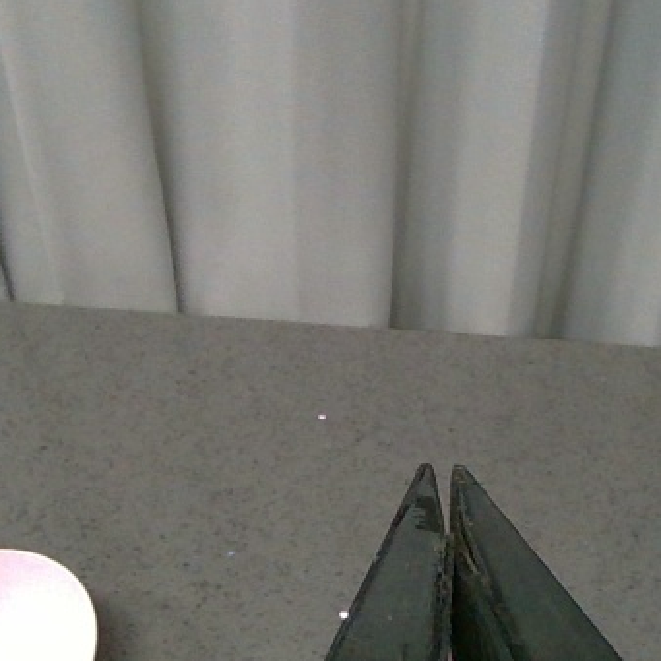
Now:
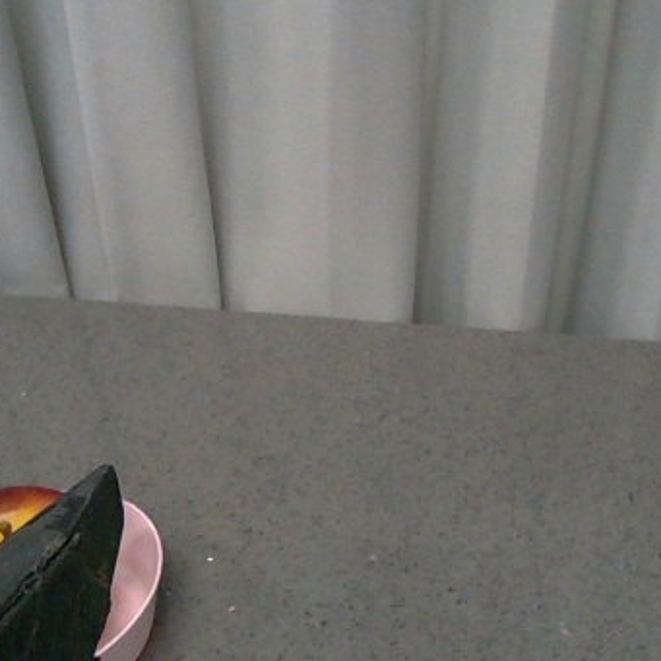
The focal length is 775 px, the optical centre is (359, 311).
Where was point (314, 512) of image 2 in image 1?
[280, 559]
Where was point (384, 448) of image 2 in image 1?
[359, 479]
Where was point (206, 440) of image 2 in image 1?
[157, 472]
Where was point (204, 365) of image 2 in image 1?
[157, 380]
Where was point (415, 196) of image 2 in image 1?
[392, 190]
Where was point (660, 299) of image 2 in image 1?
[659, 301]
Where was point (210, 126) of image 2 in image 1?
[160, 112]
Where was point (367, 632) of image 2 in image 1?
out of view
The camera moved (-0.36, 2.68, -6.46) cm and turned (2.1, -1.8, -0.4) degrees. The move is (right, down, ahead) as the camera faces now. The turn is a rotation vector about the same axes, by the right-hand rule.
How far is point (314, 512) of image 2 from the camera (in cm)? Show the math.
Same point in image 1: (280, 559)
Lens distortion: small
Without the rotation = (280, 559) rotated by (-2.1, 1.8, 0.4) degrees = (302, 589)
Parallax in y = 589 - 512 = 77 px
Pixels from centre = 589 - 311 = 278 px
Depth = (focal length · move down - pixels from centre · move ahead) / parallax = (775 · 2.68 - 278 · (-6.46)) / 77 = (2077 - (-1795.88)) / 77 = 3872.88 / 77 = 50.3 cm
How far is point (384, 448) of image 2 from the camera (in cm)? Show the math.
Same point in image 1: (359, 479)
Lens distortion: small
Without the rotation = (359, 479) rotated by (-2.1, 1.8, 0.4) degrees = (382, 509)
Parallax in y = 509 - 448 = 61 px
Pixels from centre = 509 - 311 = 198 px
Depth = (focal length · move down - pixels from centre · move ahead) / parallax = (775 · 2.68 - 198 · (-6.46)) / 61 = (2077 - (-1279.08)) / 61 = 3356.08 / 61 = 55.0 cm
